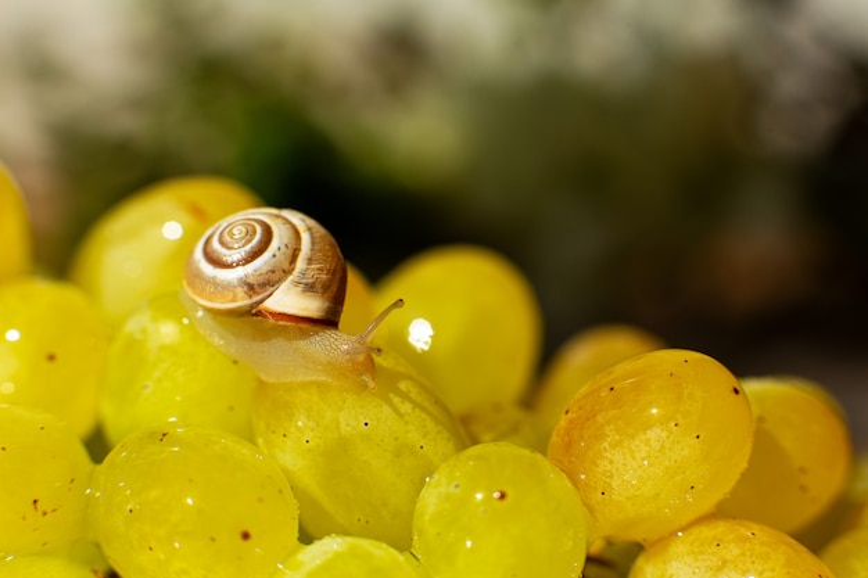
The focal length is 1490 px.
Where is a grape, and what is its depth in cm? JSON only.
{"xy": [358, 448], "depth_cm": 12.7}
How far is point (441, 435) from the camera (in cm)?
13.0
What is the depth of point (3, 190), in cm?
15.3
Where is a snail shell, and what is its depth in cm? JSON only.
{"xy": [269, 268], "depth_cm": 13.3}
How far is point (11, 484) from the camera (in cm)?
12.5
